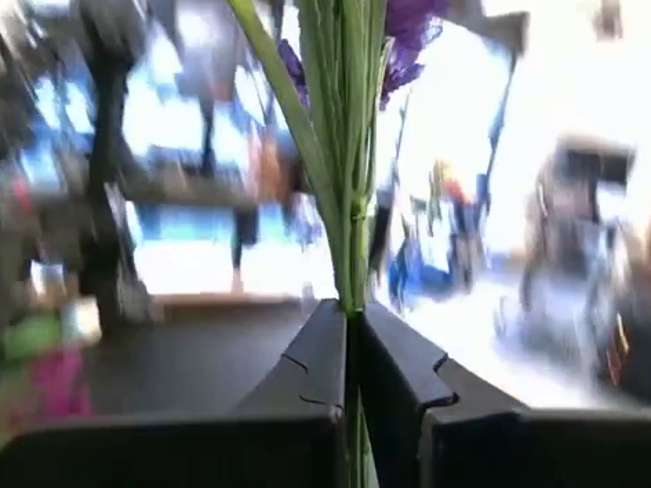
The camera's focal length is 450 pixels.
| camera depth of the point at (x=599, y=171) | 3.320 metres |
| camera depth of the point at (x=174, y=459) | 0.035 metres |
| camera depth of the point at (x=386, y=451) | 0.079 metres |
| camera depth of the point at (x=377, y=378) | 0.083 metres |
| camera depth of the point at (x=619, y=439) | 0.036 metres |
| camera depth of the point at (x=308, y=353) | 0.076 metres |
